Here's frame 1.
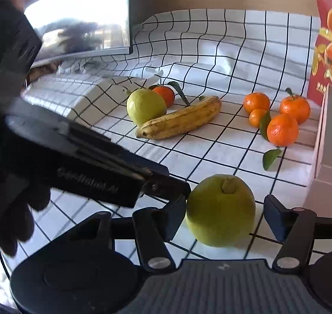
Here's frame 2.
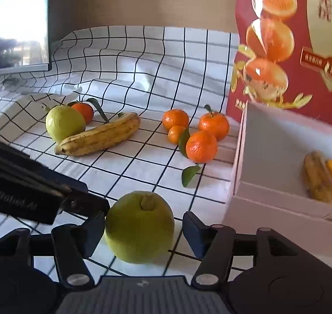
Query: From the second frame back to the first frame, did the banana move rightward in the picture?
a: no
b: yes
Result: b
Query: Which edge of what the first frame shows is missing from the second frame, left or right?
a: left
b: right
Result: a
